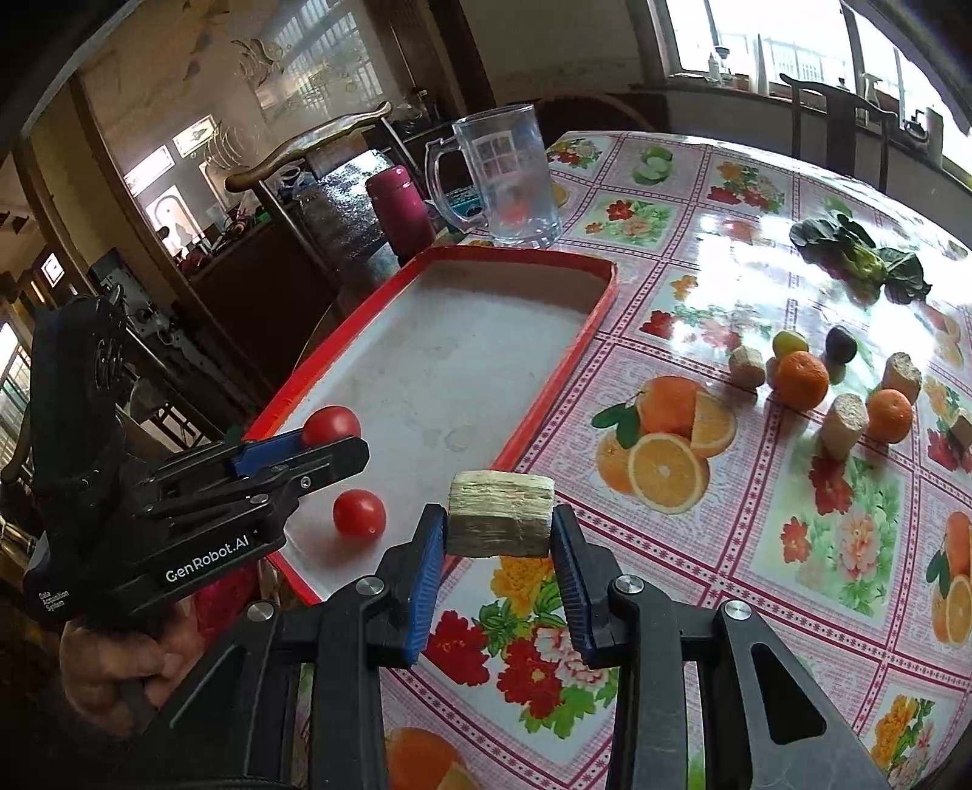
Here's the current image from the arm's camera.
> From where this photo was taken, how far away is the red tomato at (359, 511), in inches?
7.4 in
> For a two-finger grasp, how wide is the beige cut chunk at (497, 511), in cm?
3.1 cm
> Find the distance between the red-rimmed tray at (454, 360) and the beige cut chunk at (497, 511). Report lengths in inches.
7.3 in
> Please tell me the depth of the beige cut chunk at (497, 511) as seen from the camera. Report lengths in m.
0.108 m
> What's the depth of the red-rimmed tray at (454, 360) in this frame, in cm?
27.8 cm
